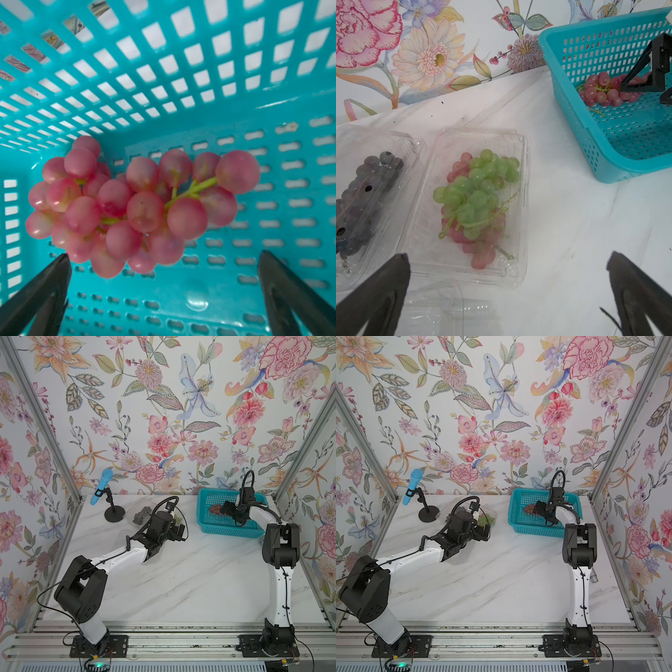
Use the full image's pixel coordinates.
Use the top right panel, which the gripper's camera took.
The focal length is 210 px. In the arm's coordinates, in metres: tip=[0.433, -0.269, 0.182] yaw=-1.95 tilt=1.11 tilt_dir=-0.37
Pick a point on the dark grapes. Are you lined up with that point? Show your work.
Dark grapes: pixel (358, 200)
Going straight down, the gripper lands at: (514, 294)
Offset right in the picture ≈ -0.187 m
Offset up in the picture ≈ 0.088 m
Picture right, in the arm's axes = (cos(yaw), sin(yaw)) = (cos(-1.95), sin(-1.95)) = (-0.370, -0.929)
Picture up, in the arm's axes = (-sin(yaw), cos(yaw)) = (0.929, -0.370)
Move = offset right * picture right + offset up * picture up = -0.187 * (-0.370, -0.929) + 0.088 * (0.929, -0.370) = (0.151, 0.141) m
Goal = tip + move = (0.433, -0.269) + (0.151, 0.141) = (0.584, -0.128) m
Length of the move = sqrt(0.151^2 + 0.141^2) = 0.207 m
Lined up (within 0.02 m)? 0.207 >= 0.02, so no
